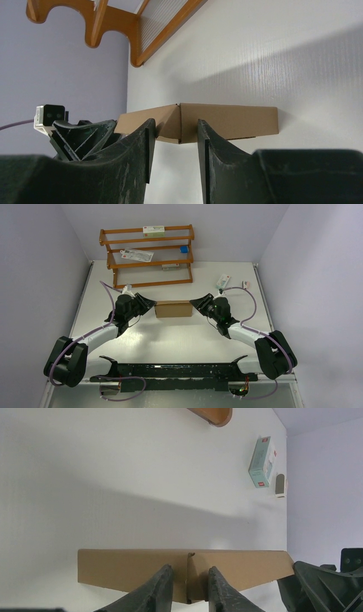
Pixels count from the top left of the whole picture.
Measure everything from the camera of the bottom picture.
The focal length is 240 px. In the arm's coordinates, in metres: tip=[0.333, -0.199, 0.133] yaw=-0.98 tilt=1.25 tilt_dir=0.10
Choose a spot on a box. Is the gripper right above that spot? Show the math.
Box: at (126, 568)
Where the gripper would land: (189, 570)
Gap right in the image ≈ -0.003 m
Gap up in the image ≈ 0.001 m
Image right, in the arm's axes = (cos(yaw), sin(yaw)) = (cos(-0.98), sin(-0.98)) = (0.557, -0.830)
Image up, in the arm's axes = (-sin(yaw), cos(yaw)) = (0.830, 0.557)
Move = gap right × image right + gap up × image up = -0.003 × (0.557, -0.830) + 0.001 × (0.830, 0.557) = (-0.001, 0.003) m
New position = tip + move = (0.333, -0.199) + (-0.001, 0.003) = (0.332, -0.196) m
Length of the move = √((-0.001)² + 0.003²) = 0.003 m
Lined up (within 0.02 m)? 0.003 < 0.02, so yes
